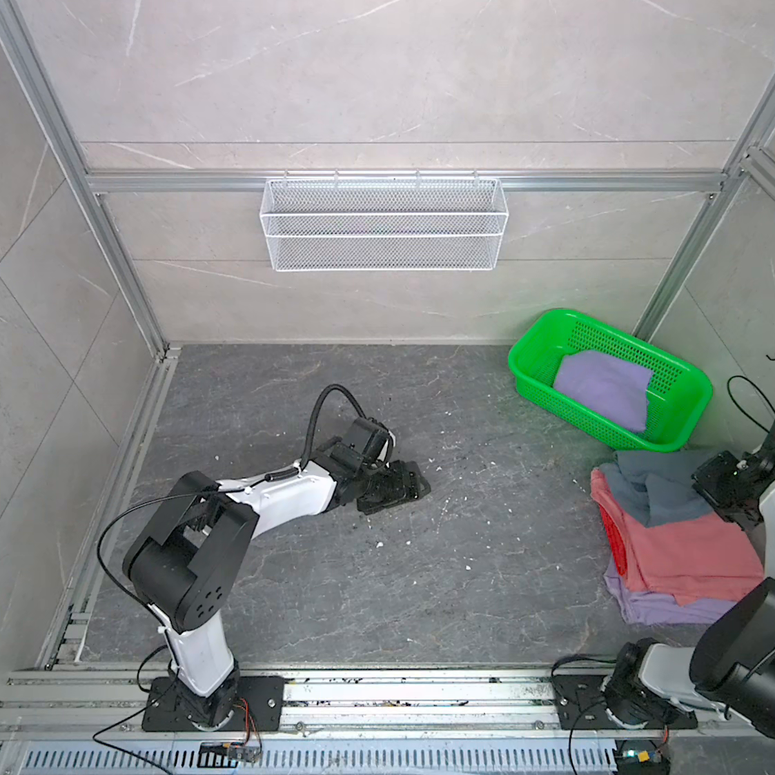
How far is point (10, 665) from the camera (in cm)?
78.4
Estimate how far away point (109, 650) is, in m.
0.803
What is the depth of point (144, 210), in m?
0.993
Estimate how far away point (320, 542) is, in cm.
91.7
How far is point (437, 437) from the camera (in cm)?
106.0
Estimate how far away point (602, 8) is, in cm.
74.4
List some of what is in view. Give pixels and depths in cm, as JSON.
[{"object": "white wire mesh shelf", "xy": [302, 219], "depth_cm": 92.0}, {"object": "purple t shirt in basket", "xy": [613, 391], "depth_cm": 110.7}]
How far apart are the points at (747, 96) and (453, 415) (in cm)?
75.3
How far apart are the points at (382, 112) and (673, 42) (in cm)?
46.1
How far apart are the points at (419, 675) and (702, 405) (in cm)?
75.0
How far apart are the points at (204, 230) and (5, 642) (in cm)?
78.5
